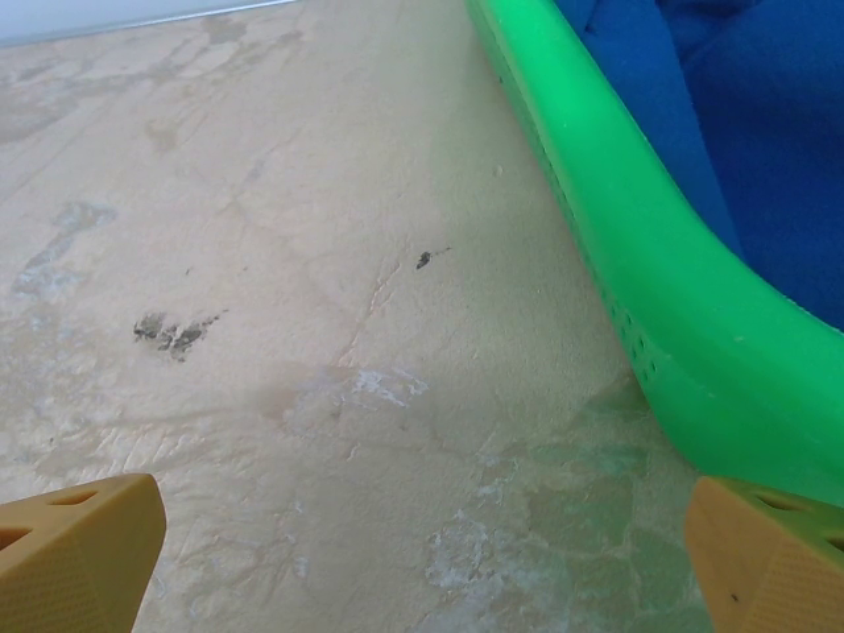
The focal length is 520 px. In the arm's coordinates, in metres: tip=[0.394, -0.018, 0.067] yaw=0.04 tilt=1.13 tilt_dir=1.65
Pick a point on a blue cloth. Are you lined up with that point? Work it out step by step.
Blue cloth: at (762, 53)
Spot straight below the gripper: (442, 568)
Offset right in the image ≈ 0.099 m
Offset up in the image ≈ 0.119 m
Image right, in the arm's axes = (cos(yaw), sin(yaw)) = (cos(0.04), sin(0.04)) = (0.999, 0.040)
Image up, in the arm's axes = (-sin(yaw), cos(yaw)) = (-0.040, 0.999)
Move = offset right × image right + offset up × image up = 0.099 × (0.999, 0.040) + 0.119 × (-0.040, 0.999) = (0.094, 0.123) m
Goal = tip + move = (0.394, -0.018) + (0.094, 0.123) = (0.488, 0.105) m
Length of the move = √(0.094² + 0.123²) = 0.155 m
Lined up (within 0.02 m)? 0.155 ≥ 0.02, so no
